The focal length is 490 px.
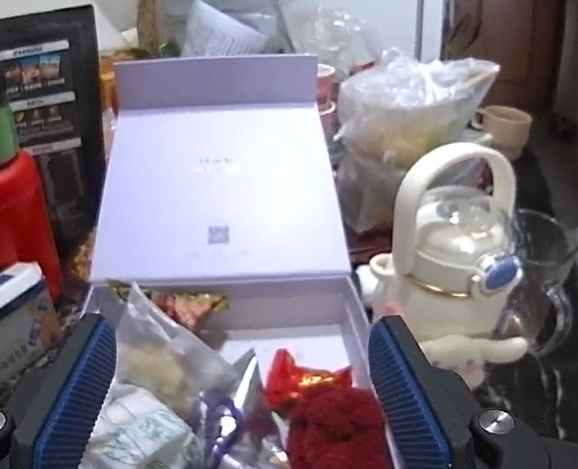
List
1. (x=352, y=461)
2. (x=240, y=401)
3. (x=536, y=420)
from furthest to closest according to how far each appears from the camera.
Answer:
(x=536, y=420)
(x=240, y=401)
(x=352, y=461)

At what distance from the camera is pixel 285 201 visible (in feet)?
1.491

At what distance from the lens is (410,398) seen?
0.319 ft

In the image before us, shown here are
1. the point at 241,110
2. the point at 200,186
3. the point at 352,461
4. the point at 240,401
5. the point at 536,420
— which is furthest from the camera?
the point at 241,110

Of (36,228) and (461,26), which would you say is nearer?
(36,228)

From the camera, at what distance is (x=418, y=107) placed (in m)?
0.481

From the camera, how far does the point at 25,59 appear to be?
0.422m

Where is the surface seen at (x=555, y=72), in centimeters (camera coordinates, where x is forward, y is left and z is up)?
(333.4, -213.4, 121.4)

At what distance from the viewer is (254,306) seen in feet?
1.378

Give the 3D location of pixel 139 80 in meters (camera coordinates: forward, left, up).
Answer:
(0.497, 0.161, 0.166)

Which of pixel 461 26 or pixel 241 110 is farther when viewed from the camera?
pixel 461 26

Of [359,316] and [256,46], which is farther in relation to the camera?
[256,46]

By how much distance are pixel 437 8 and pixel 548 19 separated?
119.51 inches

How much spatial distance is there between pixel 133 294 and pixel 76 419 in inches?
9.30

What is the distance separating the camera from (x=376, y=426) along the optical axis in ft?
0.938

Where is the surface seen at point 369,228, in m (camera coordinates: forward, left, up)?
(0.572, -0.094, 0.006)

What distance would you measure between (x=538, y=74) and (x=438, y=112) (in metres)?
3.625

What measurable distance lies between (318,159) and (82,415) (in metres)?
0.414

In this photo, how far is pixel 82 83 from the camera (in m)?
0.451

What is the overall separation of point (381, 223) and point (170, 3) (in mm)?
444

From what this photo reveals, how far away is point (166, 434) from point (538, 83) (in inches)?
158.00

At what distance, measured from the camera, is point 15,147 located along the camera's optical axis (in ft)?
1.241

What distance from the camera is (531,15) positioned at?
3.207 m
